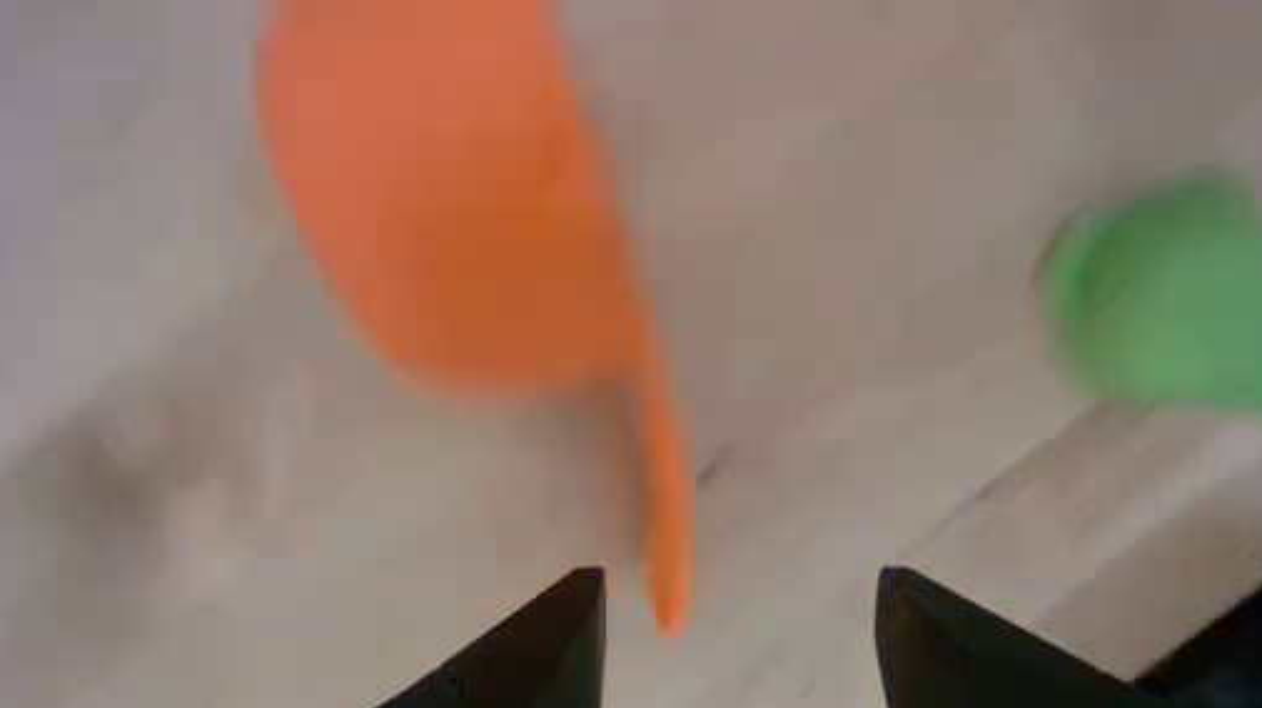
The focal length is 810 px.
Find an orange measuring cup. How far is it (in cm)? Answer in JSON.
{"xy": [425, 128], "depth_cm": 15.6}
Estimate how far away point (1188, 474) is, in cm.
24.0
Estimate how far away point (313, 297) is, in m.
0.161
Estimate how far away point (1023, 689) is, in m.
0.071
